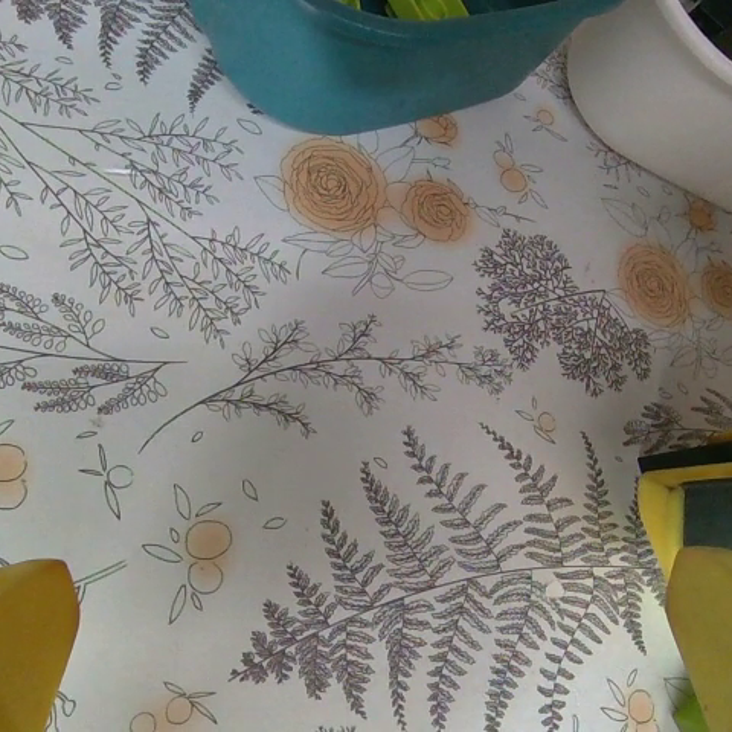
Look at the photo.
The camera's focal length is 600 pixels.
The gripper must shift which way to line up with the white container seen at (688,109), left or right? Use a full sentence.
To reach the white container seen at (688,109), the hand has to go right.

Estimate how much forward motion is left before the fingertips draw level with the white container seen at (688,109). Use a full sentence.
Measured along the approach axis, the fingertips are short of the white container seen at (688,109) by 19.0 centimeters.

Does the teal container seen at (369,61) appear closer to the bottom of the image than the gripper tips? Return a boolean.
False.

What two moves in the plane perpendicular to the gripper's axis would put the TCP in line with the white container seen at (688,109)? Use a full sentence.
Aligning the claw with the white container seen at (688,109) in the tool frame takes 13.0 centimeters right and 6.2 centimeters up.

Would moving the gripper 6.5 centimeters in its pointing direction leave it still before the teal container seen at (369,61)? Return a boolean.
true

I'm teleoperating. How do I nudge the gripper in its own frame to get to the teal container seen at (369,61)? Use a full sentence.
The hand-frame displacement from the fingertips to the teal container seen at (369,61) is 0.1 centimeters right, 7.7 centimeters up and 12.2 centimeters forward.

